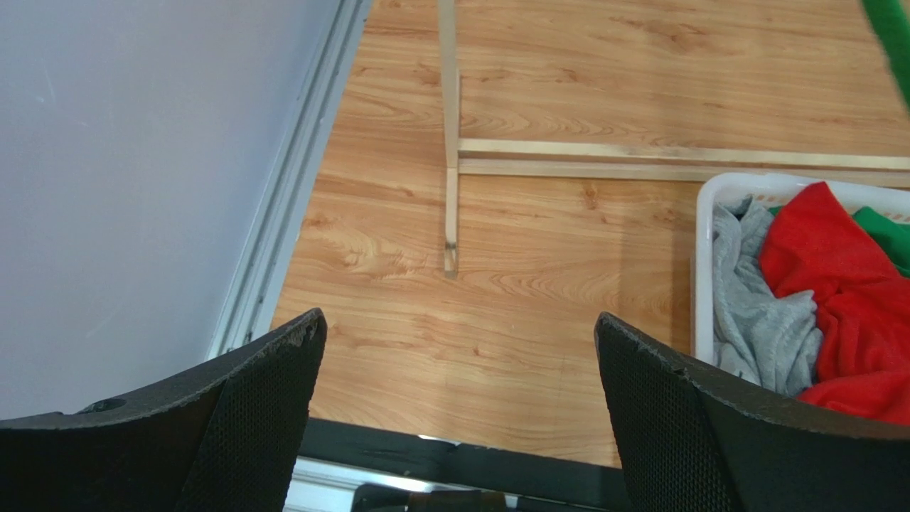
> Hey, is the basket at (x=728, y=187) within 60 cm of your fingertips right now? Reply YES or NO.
YES
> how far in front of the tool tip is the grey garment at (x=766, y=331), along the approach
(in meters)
0.107 m forward.
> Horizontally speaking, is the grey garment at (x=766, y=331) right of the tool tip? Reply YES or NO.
YES
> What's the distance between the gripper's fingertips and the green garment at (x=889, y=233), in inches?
17.4 in away.
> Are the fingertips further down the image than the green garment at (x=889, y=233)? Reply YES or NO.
YES.
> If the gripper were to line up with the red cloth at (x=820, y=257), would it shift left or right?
Going by the photo, right.
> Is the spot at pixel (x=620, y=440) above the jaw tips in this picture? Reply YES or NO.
NO.
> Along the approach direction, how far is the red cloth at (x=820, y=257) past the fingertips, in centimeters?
Still 16.4 cm.
